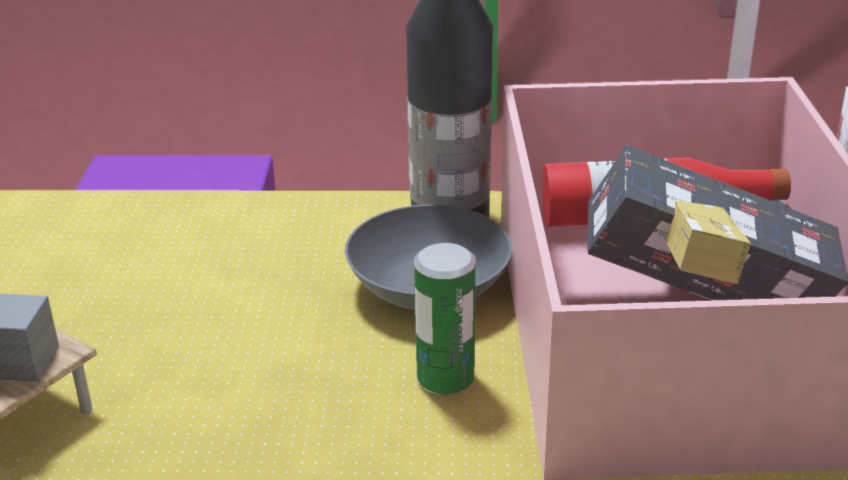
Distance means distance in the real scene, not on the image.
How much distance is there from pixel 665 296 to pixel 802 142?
0.674 feet

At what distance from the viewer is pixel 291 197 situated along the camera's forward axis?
1366 mm

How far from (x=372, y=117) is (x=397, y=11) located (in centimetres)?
84.9

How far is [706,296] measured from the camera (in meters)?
1.03

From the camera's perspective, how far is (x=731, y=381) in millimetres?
918

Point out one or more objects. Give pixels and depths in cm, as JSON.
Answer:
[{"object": "can", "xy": [445, 318], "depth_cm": 100.9}]

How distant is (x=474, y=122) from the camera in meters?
1.21

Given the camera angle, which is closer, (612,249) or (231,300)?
(612,249)

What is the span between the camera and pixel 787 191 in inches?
43.96

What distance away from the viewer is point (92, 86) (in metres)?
3.69

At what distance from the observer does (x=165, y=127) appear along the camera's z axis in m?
3.44

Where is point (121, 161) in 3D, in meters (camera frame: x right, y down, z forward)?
(-0.692, -0.180, 2.692)

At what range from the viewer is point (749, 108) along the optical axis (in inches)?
48.41

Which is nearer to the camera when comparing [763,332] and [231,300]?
[763,332]

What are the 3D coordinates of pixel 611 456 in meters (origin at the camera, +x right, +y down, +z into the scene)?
(0.152, 0.176, 0.955)

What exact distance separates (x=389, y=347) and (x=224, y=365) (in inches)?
6.14

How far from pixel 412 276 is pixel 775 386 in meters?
0.42

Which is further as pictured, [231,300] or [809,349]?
[231,300]
